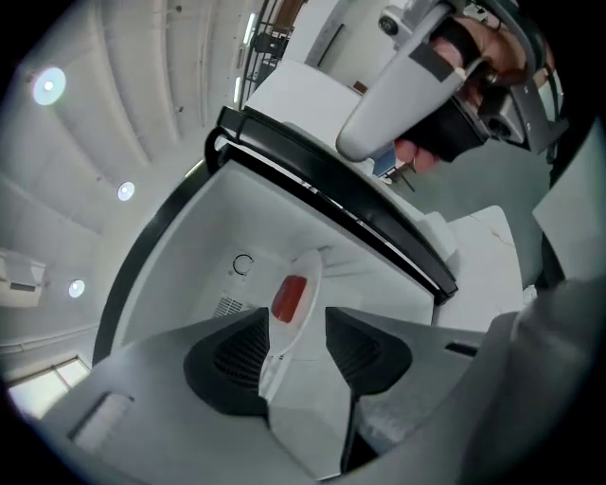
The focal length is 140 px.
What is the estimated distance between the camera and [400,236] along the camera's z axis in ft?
0.508

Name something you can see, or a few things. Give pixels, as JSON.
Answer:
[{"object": "red food", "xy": [289, 296]}]

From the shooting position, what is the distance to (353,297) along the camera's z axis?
0.356 metres

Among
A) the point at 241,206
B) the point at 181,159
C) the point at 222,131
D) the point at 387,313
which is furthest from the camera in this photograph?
the point at 181,159

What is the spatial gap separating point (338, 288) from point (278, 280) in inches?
5.93

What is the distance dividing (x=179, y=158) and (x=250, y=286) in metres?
5.855

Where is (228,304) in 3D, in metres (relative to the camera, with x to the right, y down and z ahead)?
(-0.153, 0.132, 0.264)

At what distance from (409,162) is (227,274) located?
334 mm

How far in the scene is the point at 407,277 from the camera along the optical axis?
0.185 metres

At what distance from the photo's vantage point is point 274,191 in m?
0.141

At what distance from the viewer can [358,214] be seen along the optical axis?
0.147 metres

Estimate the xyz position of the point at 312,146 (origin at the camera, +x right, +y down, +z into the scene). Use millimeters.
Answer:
(10, -86, 115)

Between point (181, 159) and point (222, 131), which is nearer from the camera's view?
point (222, 131)

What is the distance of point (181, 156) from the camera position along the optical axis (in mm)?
3520

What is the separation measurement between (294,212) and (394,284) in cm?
20.2

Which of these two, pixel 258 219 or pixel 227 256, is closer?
pixel 258 219

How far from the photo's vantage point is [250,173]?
0.135 m

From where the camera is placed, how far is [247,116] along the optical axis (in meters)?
0.098
